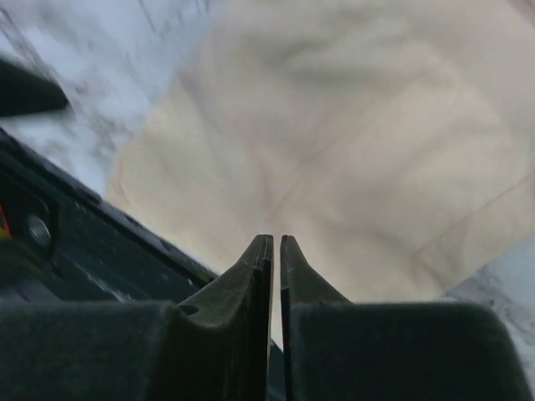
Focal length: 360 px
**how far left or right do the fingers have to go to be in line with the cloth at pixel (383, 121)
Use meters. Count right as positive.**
0.050

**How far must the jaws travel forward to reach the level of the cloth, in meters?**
0.053

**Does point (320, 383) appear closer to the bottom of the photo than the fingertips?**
yes

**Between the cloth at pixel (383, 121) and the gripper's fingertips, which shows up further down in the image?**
the gripper's fingertips

